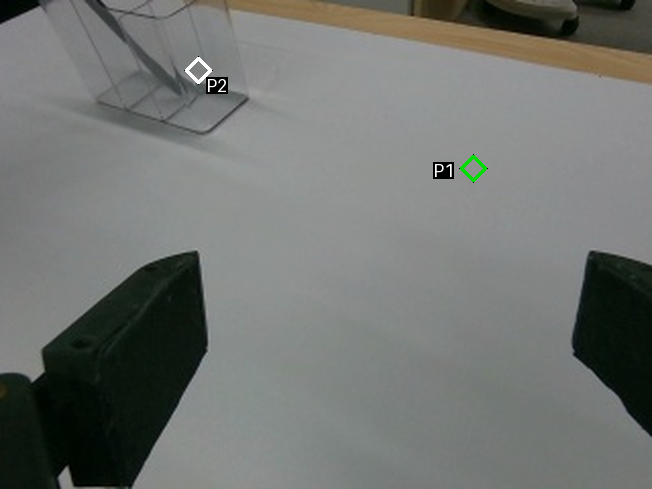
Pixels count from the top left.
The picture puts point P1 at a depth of 0.285 meters.
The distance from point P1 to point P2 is 0.198 meters.
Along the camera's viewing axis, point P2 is 0.309 meters out.
